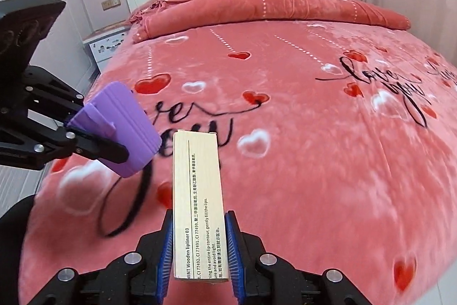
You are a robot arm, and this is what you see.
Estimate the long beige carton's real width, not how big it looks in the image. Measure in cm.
around 2.6 cm
